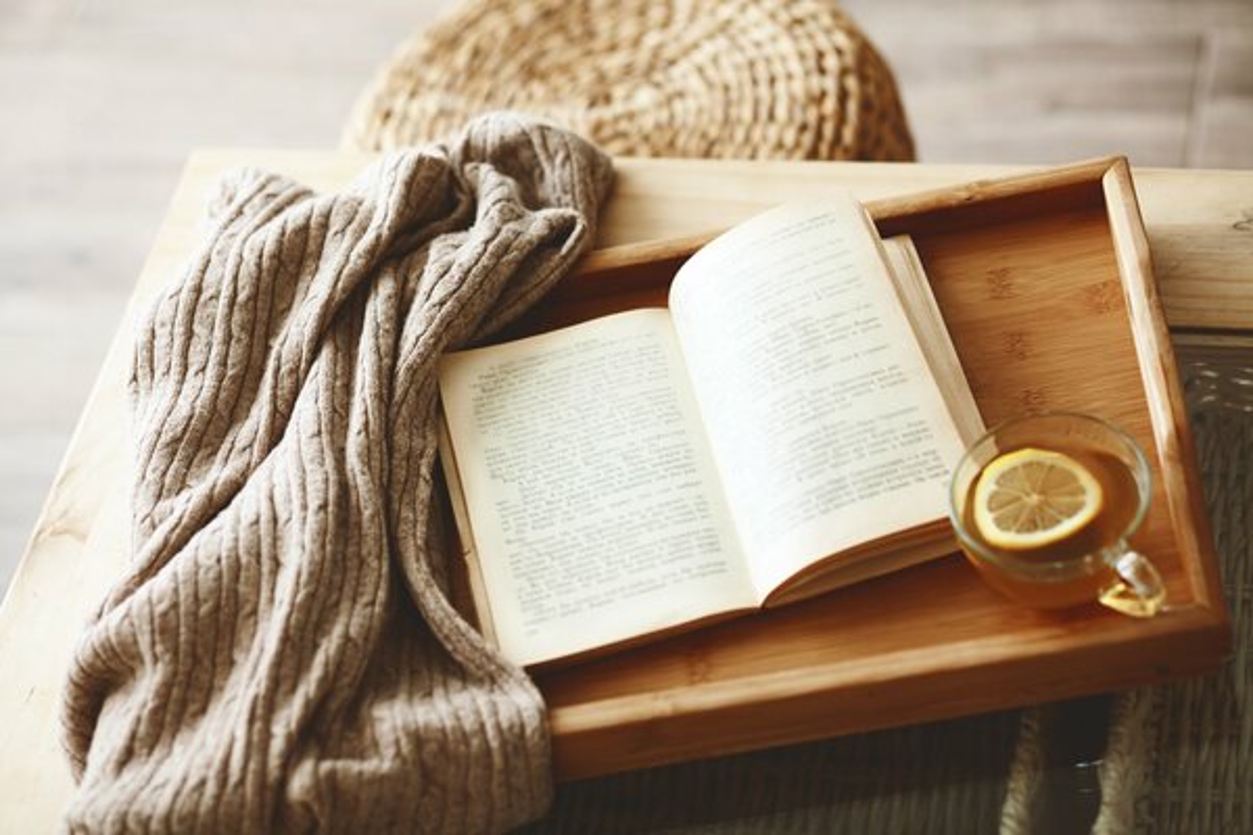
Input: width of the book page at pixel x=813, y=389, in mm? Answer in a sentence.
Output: The true width of the book page at pixel x=813, y=389 is 113 mm.
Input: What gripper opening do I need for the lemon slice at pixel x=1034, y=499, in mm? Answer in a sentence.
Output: The width across the lemon slice at pixel x=1034, y=499 works out to 59 mm.
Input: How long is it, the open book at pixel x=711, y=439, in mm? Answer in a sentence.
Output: The overall length of the open book at pixel x=711, y=439 works out to 267 mm.
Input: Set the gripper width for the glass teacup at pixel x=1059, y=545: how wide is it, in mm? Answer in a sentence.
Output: The glass teacup at pixel x=1059, y=545 has a width of 94 mm.
